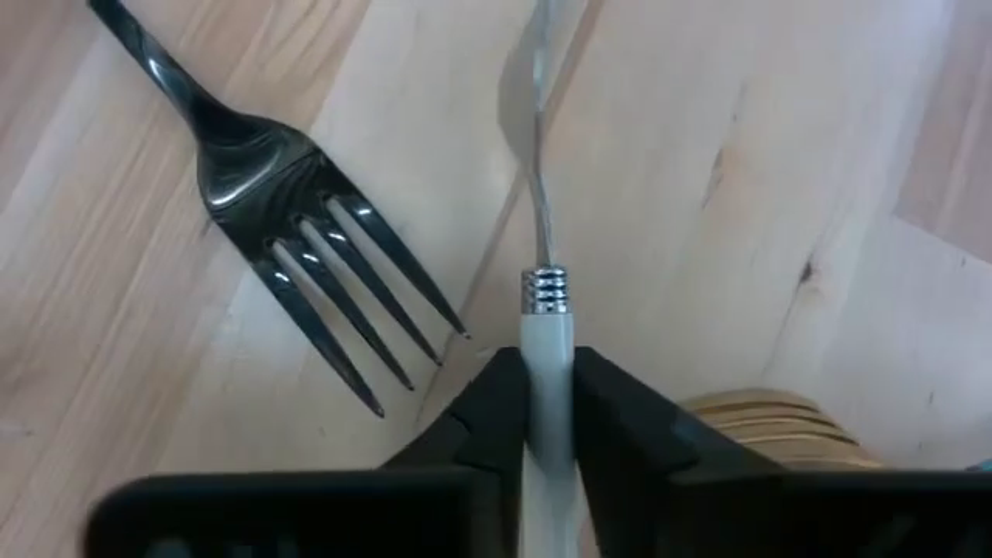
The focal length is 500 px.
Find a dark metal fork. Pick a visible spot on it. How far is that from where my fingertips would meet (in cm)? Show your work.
Where the fingertips would meet: at (547, 372), depth ≈ 11.0 cm
Dark metal fork: at (270, 177), depth ≈ 9.0 cm
Forward = object depth − fingertip depth = 9.0 − 11.0 = -2.0 cm
Right of the fingertips ≈ -5.1 cm
Down from the fingertips ≈ -3.8 cm
Distance = √(forward² + right² + down²) = √((-2.0)² + (-5.1)² + (-3.8)²) = 6.7 cm
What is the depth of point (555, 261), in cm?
9.8
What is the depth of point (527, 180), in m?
0.098
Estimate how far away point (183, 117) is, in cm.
8.8
